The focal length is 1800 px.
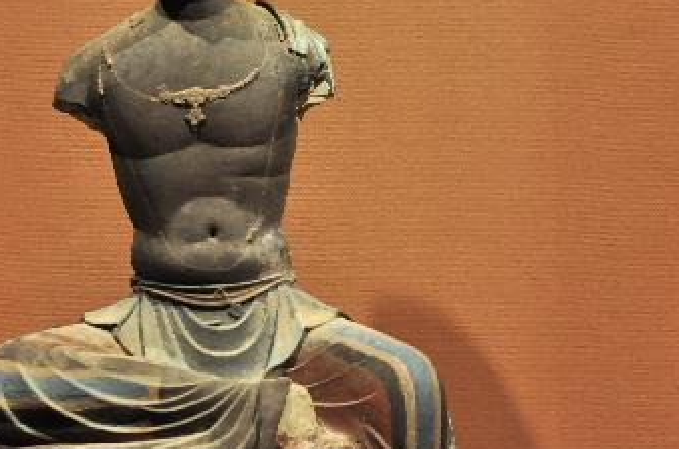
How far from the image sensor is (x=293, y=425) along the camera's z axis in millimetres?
3255

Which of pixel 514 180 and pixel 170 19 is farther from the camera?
pixel 514 180

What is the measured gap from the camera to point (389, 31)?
423 centimetres

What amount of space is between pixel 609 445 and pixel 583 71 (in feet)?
2.88

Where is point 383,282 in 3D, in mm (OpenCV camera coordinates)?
(105, 138, 4263)

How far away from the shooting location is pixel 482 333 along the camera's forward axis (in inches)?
167

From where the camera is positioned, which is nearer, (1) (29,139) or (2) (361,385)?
(2) (361,385)

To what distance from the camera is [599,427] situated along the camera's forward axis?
4.21 meters

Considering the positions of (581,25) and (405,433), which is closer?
(405,433)

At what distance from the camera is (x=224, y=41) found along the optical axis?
138 inches

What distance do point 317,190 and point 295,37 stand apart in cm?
76

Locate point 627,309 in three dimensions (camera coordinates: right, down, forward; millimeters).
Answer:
(675, 198, 4216)

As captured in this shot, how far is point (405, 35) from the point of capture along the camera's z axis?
4.23 m

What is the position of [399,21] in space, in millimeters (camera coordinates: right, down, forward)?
(142, -479, 4230)

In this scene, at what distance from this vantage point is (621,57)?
13.8 feet

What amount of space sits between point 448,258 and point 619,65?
605 mm

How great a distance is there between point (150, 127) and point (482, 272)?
1076mm

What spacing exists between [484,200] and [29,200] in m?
1.07

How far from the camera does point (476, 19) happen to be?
422cm

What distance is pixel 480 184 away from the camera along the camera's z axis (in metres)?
4.23

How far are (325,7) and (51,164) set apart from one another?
0.74 metres
